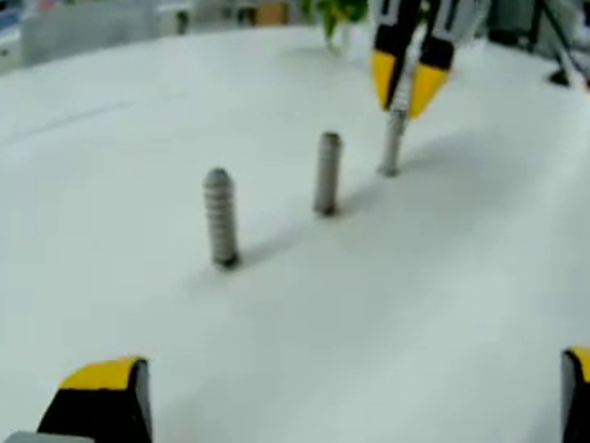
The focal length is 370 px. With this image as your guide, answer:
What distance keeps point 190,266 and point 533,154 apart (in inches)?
15.20

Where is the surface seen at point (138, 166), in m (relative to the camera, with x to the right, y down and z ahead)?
(-0.141, -0.046, 0.306)

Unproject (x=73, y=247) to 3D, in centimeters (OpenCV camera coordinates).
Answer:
(-15.0, 2.0, 21.4)

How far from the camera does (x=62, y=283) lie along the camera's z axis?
188 mm

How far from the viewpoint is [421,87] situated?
24.0 centimetres

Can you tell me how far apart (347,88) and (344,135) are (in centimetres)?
18.7

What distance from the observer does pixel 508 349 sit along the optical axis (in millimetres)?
156

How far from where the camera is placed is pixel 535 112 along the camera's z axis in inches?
20.08

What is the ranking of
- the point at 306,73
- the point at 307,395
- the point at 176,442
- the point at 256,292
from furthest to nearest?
the point at 306,73 → the point at 256,292 → the point at 307,395 → the point at 176,442

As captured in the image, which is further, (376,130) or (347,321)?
(376,130)

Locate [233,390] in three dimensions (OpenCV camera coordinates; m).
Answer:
(-0.028, 0.073, 0.146)

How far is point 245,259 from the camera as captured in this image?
8.46 inches

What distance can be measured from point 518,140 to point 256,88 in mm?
370

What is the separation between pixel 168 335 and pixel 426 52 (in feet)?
0.788

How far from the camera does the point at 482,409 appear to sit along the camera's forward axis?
0.131 metres

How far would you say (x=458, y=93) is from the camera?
54.6 cm

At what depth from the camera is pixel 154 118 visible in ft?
1.318

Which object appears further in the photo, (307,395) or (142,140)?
(142,140)

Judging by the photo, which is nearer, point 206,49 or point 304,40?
point 206,49

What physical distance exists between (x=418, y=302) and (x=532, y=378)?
7.5 cm

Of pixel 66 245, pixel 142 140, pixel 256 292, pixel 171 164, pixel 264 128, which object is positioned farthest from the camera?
pixel 264 128

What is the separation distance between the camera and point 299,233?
0.236 m

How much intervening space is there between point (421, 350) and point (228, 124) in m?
0.309
